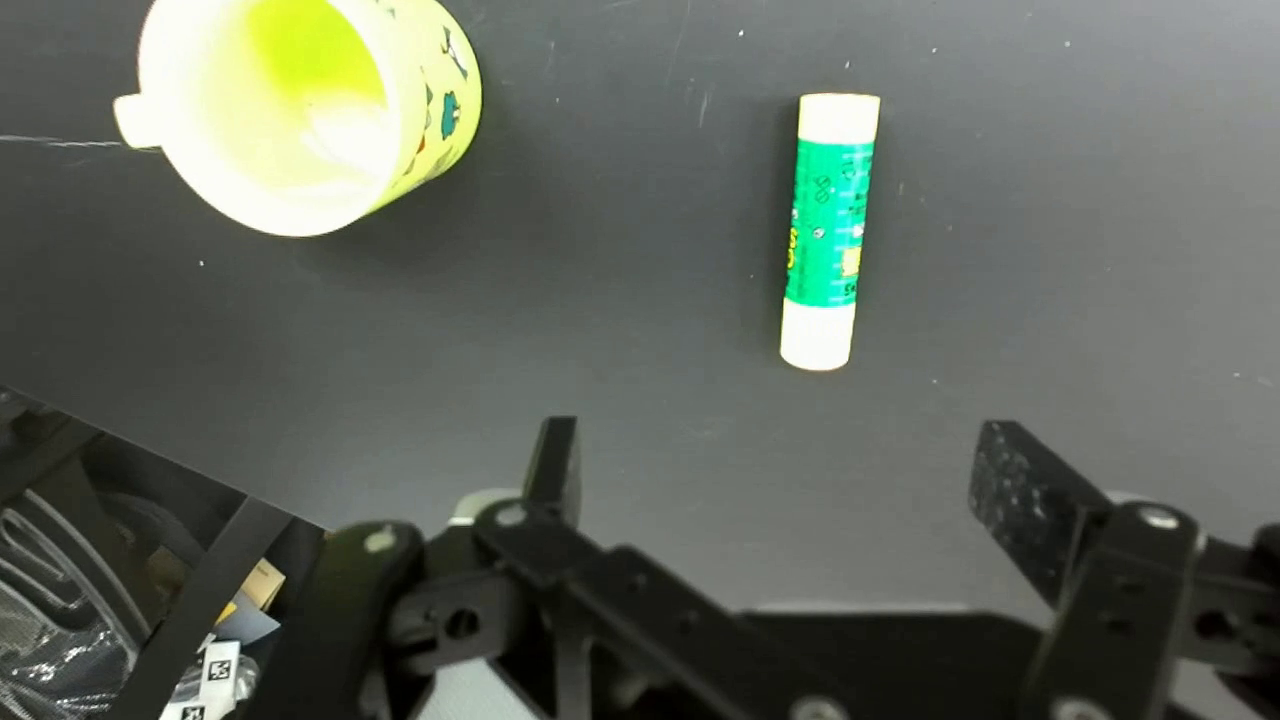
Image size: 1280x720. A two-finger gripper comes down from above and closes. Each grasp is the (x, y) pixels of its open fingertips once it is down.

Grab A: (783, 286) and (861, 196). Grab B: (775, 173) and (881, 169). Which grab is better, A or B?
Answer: B

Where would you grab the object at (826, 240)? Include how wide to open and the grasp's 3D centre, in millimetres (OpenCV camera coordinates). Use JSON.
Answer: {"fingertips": [[765, 232], [879, 233]], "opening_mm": 50, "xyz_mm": [80, -58, 328]}

